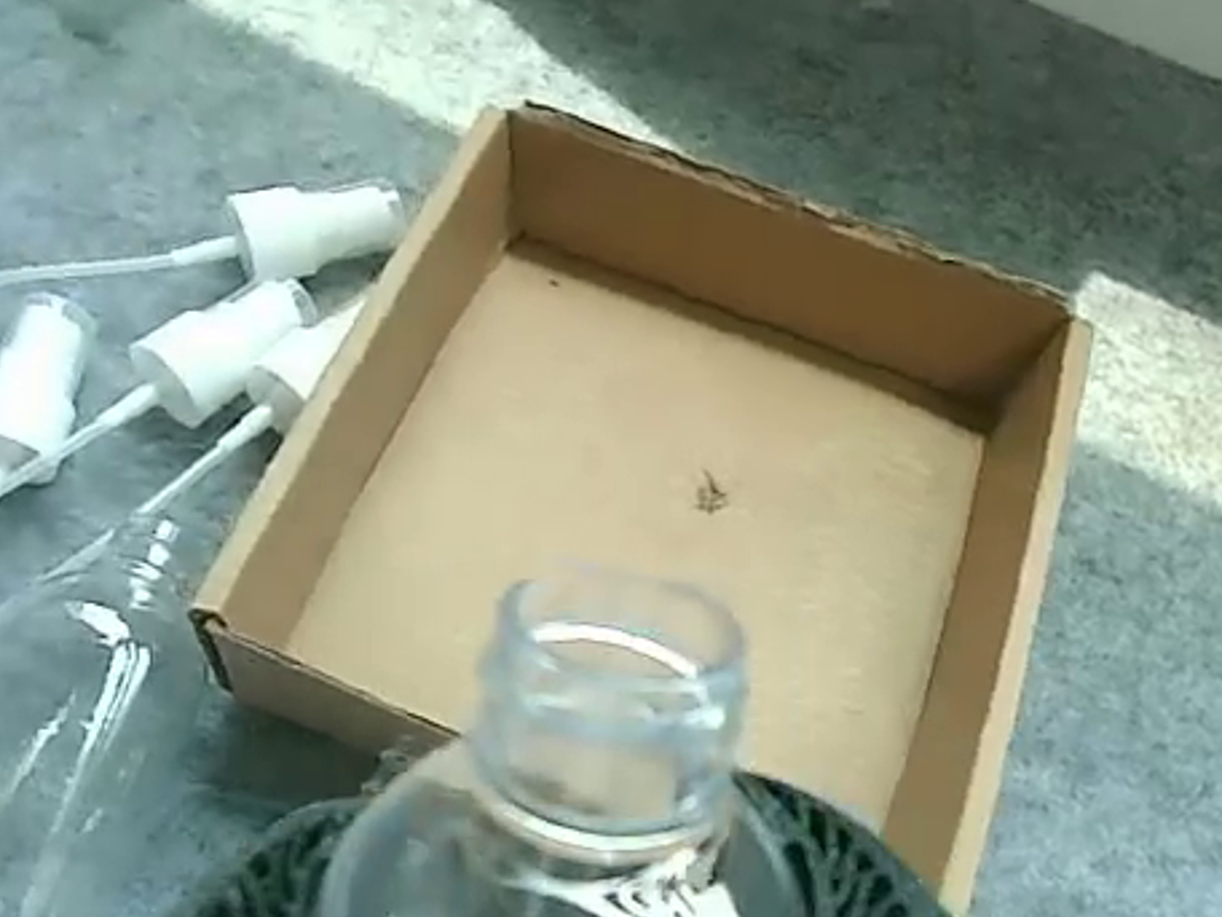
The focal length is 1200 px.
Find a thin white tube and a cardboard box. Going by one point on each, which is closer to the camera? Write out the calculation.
Thin white tube: pixel (140, 398), depth ≈ 27.6 cm
Cardboard box: pixel (628, 357), depth ≈ 31.3 cm
Comparison: 27.6 < 31.3
Closer to the camera: thin white tube
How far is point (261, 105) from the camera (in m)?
0.34
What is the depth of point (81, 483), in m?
0.28
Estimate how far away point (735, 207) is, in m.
0.30
